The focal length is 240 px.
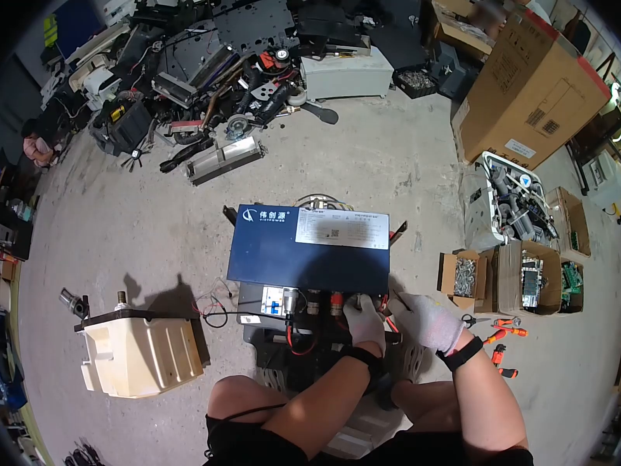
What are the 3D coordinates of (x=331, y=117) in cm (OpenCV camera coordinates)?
(9.7, -56.3, 105.9)

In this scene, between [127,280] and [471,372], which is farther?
[127,280]

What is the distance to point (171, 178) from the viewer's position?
3.364 feet

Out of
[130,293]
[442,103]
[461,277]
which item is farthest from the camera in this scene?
[442,103]

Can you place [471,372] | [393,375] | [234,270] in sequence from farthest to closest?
[393,375] → [234,270] → [471,372]

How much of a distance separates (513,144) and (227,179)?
1.203m

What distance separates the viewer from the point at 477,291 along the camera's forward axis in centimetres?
74.1

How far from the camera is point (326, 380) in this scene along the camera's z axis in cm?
33.7

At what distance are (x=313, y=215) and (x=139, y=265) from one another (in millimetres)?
891

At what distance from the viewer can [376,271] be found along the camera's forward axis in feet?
1.616

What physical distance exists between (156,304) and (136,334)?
0.440 m

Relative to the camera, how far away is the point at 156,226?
946 millimetres

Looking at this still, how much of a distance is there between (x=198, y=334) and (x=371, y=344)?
69.8 cm

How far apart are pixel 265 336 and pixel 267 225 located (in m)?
0.353

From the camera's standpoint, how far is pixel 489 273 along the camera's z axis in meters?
0.683

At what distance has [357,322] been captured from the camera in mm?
427

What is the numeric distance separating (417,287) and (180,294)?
36.45 inches

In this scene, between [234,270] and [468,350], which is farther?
[234,270]

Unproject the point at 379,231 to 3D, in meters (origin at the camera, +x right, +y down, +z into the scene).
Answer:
(0.150, -0.005, 0.505)

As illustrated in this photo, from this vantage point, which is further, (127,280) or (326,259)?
(127,280)

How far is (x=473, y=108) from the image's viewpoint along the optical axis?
74.8 centimetres

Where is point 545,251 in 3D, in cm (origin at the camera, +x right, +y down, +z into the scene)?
(86.1, 4.6, 55.1)

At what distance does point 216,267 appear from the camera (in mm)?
855
